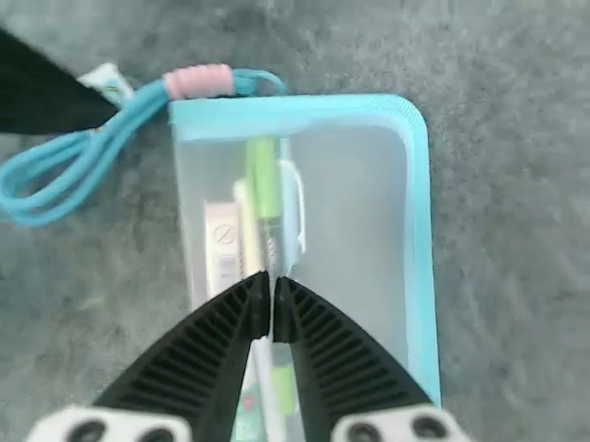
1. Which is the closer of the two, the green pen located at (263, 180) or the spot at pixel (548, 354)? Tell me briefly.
the green pen located at (263, 180)
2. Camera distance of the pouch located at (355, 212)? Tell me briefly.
Maybe 22.7 centimetres.
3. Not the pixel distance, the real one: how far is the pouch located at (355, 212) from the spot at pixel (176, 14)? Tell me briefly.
Approximately 13.6 centimetres.
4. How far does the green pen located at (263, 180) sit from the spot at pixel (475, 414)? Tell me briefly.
My estimate is 18.2 centimetres.
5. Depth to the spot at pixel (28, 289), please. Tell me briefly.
About 21.1 centimetres.
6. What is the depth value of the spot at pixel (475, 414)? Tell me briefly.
The spot at pixel (475, 414) sits about 24.1 centimetres away.
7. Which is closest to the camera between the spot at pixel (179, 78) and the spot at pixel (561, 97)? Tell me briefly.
I'd say the spot at pixel (179, 78).
